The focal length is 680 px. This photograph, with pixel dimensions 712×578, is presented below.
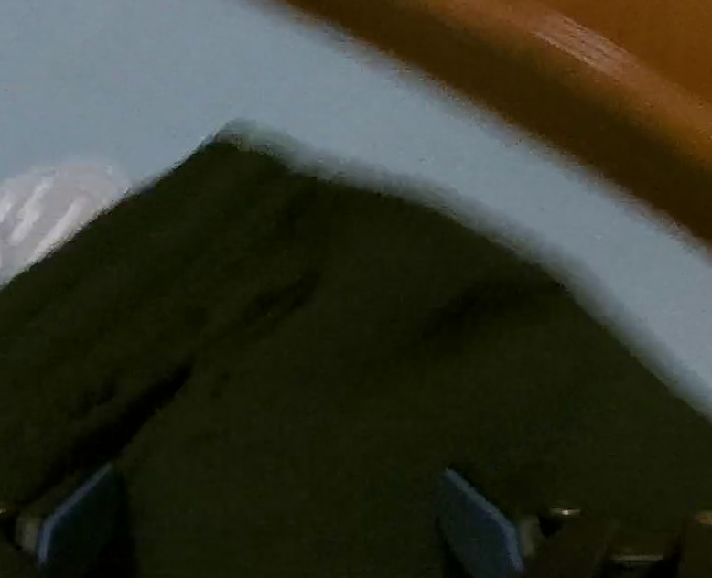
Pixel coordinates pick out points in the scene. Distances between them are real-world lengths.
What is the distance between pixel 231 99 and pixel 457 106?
13.4 cm

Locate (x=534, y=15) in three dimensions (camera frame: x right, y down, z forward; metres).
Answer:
(0.103, -0.153, 0.352)

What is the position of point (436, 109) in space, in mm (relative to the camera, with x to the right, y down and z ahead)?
(46, -100, 369)

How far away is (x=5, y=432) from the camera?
136 millimetres

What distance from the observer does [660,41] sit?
13.15 inches

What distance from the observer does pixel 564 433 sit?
182 millimetres

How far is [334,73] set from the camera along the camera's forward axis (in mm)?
367

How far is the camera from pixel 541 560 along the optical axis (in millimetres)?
87

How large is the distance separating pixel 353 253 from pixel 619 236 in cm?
19.3

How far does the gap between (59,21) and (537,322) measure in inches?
12.01

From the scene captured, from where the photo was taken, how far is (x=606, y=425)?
19.0 centimetres

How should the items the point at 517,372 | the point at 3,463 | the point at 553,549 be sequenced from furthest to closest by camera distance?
the point at 517,372
the point at 3,463
the point at 553,549

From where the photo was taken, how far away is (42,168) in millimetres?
243

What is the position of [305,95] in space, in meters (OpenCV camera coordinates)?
(-0.025, -0.099, 0.339)

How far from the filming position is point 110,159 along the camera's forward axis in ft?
0.846

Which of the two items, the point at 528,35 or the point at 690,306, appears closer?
the point at 690,306

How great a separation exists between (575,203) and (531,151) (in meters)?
0.046

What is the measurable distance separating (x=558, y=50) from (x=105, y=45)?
246mm

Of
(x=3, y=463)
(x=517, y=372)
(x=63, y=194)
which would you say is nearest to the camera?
(x=3, y=463)

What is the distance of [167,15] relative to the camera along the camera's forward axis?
1.219 feet

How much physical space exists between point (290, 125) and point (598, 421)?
0.642 ft

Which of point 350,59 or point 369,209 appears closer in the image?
point 369,209

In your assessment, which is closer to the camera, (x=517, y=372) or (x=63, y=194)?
(x=517, y=372)
